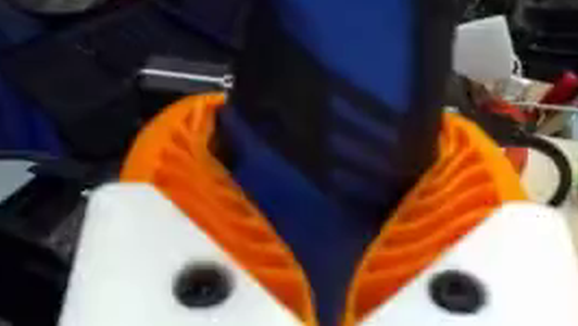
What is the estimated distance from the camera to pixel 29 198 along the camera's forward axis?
410mm

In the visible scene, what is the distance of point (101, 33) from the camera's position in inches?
41.88

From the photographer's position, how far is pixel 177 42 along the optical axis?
1.04 m

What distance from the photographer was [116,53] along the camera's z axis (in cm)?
102.7
